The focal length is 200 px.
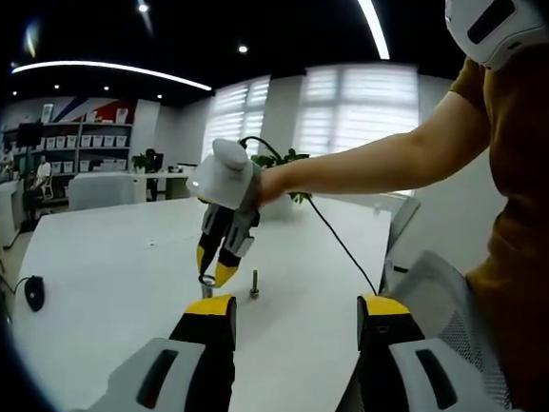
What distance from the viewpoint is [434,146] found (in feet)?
0.658

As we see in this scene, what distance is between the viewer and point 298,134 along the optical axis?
9.316ft

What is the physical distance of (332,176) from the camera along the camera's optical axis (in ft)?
0.861

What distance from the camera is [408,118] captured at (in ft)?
6.372

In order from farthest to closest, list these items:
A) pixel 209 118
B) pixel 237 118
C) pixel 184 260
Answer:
pixel 209 118 > pixel 237 118 > pixel 184 260

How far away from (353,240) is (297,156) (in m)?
0.522

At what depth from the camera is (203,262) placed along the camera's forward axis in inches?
11.61

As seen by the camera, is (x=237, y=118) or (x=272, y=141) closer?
(x=272, y=141)

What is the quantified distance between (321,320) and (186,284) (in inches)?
11.08

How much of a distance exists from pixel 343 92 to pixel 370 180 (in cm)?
277.9

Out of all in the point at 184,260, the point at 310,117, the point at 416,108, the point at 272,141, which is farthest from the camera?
the point at 272,141

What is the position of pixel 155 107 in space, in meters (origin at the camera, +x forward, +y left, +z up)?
(4.151, 3.156, 2.554)

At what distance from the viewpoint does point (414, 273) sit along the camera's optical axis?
31.3 centimetres

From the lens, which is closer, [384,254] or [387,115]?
[384,254]

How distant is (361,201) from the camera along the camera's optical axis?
7.710 feet

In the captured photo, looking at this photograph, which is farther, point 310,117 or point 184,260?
point 310,117

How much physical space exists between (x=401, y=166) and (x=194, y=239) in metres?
0.613

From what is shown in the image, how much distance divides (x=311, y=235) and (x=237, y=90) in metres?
3.776

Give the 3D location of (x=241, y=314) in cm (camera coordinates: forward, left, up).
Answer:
(31.9, 6.2, -19.2)

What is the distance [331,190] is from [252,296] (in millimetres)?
260

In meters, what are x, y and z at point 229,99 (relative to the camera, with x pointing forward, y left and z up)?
(3.680, 0.954, 2.194)

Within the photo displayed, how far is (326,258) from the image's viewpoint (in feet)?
1.991

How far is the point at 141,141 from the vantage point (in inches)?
158.63
